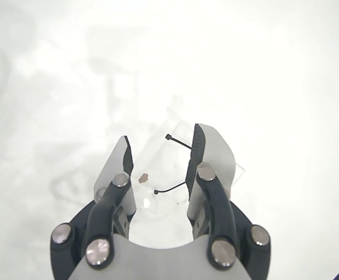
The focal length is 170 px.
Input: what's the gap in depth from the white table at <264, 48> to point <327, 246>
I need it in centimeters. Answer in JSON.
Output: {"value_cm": 12.8}
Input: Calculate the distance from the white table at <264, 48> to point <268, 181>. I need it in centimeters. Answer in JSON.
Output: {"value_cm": 17.5}
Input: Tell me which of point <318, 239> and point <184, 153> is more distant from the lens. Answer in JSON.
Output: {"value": "point <318, 239>"}
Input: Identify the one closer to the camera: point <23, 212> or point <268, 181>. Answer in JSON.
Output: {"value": "point <23, 212>"}
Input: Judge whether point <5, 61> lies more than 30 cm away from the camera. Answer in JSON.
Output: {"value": false}
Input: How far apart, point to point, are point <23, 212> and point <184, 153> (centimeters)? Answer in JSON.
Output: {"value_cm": 19.2}
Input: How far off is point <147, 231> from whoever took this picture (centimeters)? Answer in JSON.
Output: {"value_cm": 22.6}
